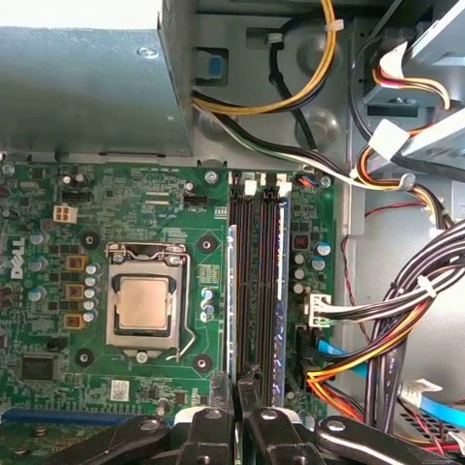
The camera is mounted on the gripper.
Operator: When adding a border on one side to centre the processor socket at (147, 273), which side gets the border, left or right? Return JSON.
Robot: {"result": "left"}
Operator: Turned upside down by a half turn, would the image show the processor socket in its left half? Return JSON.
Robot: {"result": "no"}
